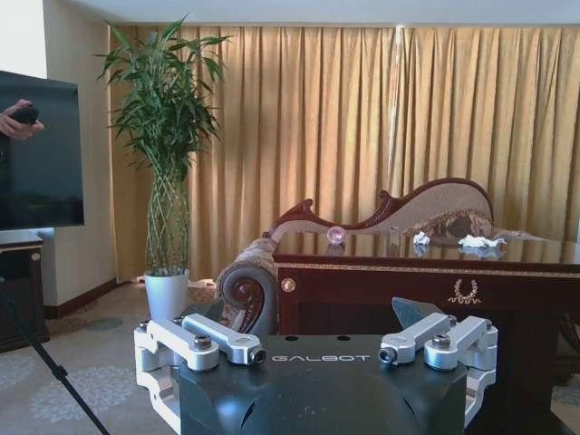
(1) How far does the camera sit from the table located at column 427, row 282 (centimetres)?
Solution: About 108.8 cm from the camera.
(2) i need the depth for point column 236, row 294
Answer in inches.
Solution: It's 72.0 in away.
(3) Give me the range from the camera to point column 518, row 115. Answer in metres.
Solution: Approximately 3.084 m.
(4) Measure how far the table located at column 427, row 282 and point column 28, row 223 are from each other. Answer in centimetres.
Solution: The distance is about 234.9 cm.
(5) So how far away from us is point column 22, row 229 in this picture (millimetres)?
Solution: Maybe 2396 mm.
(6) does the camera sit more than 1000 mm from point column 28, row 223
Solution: yes
